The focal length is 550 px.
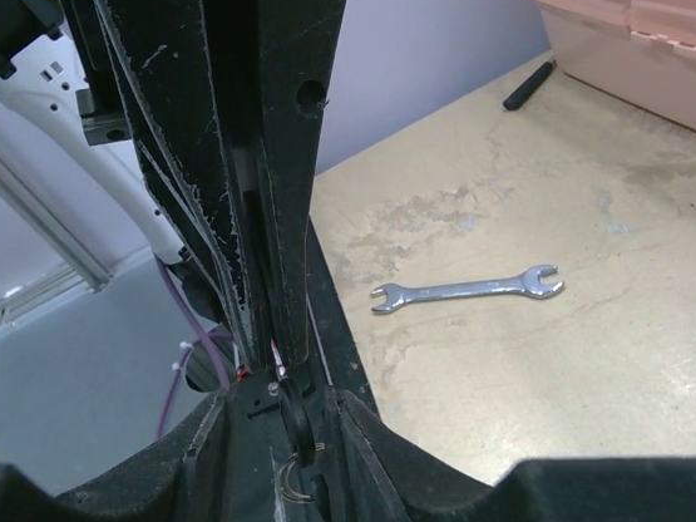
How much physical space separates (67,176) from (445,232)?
1.626 feet

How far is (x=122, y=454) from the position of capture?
1.717 ft

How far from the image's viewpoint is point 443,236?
22.55 inches

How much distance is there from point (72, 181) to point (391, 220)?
430 mm

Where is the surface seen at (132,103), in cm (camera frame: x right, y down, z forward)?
(-5.7, -4.2, 14.0)

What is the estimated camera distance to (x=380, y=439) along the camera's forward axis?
92mm

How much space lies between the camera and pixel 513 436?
0.399 metres

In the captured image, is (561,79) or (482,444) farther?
(561,79)

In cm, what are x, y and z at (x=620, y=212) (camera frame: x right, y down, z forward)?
(23.5, -4.2, 50.3)

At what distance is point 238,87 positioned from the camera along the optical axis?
0.129m

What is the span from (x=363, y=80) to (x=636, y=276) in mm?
425

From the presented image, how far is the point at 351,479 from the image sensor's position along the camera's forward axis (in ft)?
0.329

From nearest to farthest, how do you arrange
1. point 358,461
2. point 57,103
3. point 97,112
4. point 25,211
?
point 358,461, point 97,112, point 57,103, point 25,211

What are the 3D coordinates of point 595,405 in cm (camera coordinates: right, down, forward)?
(17.0, 10.1, 39.3)

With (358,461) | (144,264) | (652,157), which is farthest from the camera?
(144,264)

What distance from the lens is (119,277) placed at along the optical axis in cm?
77.7

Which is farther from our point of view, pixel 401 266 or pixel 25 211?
pixel 25 211

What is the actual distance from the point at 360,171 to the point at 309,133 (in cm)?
59.2

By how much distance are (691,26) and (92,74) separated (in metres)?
0.459

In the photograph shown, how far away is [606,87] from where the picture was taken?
61.2 cm

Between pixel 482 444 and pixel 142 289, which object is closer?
pixel 482 444

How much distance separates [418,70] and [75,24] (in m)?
0.656

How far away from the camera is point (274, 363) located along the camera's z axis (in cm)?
15.9
